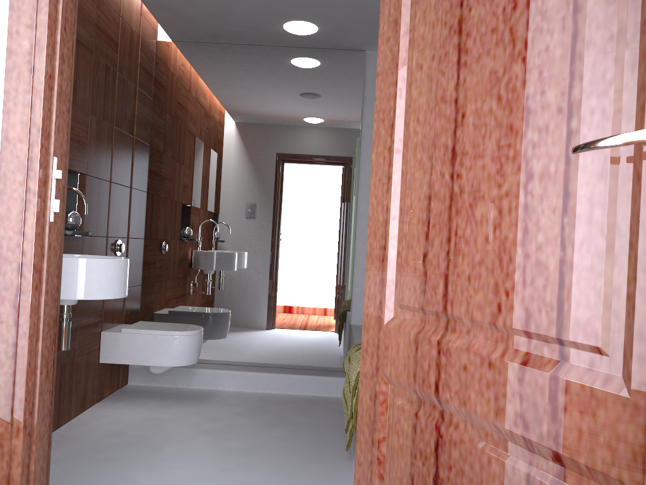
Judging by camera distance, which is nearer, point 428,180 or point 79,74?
point 428,180

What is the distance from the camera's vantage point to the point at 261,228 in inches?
150

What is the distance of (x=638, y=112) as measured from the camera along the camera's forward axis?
60 cm

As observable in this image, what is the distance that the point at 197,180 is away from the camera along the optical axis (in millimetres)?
3824

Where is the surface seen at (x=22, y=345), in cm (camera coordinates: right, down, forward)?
(-61, 21, 114)

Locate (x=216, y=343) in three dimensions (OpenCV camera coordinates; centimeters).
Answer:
(-72, 69, 381)

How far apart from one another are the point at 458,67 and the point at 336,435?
238 centimetres

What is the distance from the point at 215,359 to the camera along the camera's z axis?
3.81 m

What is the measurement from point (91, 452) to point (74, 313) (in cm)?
72

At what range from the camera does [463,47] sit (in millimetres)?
879

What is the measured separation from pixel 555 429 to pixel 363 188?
3.21 meters

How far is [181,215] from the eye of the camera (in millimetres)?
3824

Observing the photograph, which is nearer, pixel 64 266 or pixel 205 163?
pixel 64 266

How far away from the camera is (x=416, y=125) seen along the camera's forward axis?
0.99 m

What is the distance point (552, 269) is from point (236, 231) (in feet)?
10.6

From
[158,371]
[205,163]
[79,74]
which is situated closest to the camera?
[79,74]

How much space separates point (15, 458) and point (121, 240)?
94.8 inches

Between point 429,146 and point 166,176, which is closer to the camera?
point 429,146

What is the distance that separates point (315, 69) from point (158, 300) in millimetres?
1907

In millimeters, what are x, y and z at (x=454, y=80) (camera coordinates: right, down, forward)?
(211, -259, 897)

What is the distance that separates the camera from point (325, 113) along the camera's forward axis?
382 centimetres

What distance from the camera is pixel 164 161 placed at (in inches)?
151

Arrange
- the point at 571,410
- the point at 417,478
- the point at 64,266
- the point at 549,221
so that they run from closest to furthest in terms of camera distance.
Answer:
the point at 571,410
the point at 549,221
the point at 417,478
the point at 64,266
